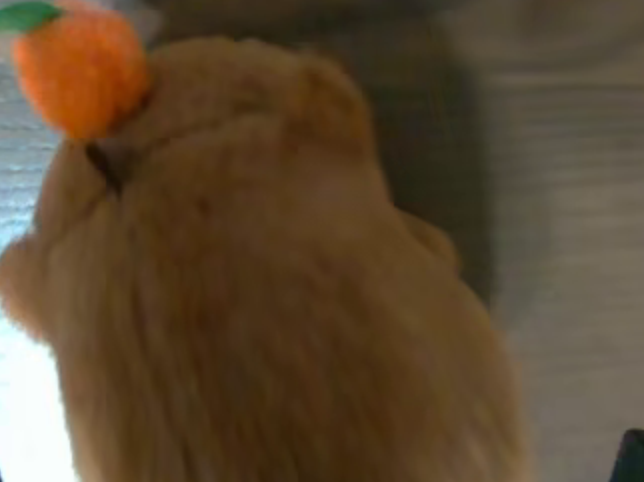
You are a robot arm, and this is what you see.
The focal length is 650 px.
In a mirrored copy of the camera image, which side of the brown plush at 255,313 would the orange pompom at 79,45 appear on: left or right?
Right.
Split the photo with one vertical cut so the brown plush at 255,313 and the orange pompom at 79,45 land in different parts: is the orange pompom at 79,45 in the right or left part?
Left.
